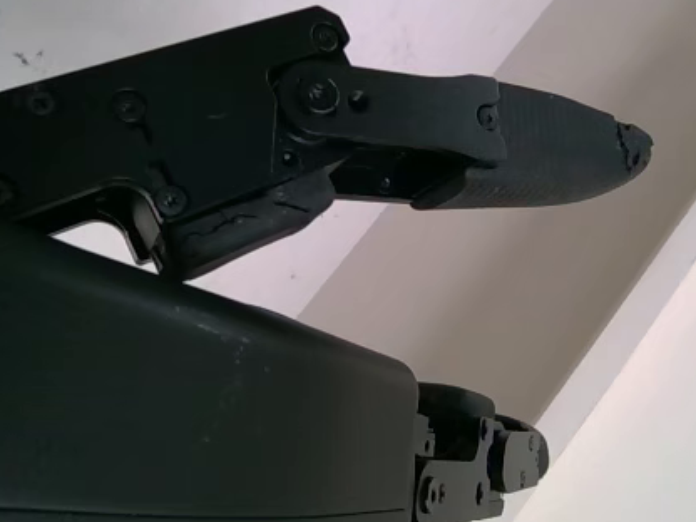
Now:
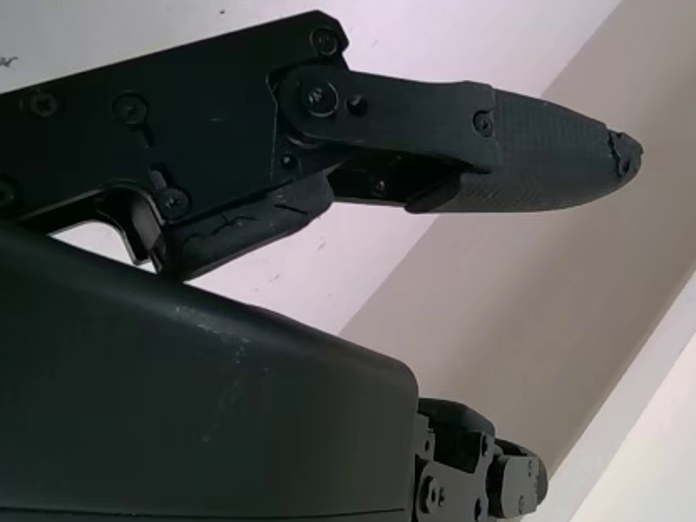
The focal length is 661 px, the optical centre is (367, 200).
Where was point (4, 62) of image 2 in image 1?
out of view
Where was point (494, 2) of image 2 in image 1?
out of view
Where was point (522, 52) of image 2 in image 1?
out of view
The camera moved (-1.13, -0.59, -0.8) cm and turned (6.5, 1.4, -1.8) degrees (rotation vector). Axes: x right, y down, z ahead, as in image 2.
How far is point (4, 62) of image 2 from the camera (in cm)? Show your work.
Same point in image 1: out of view, so can't triangulate
Estimated depth ≈ 23.2 cm
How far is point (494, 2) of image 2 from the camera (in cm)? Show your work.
Same point in image 1: out of view, so can't triangulate
Estimated depth ≈ 52.4 cm
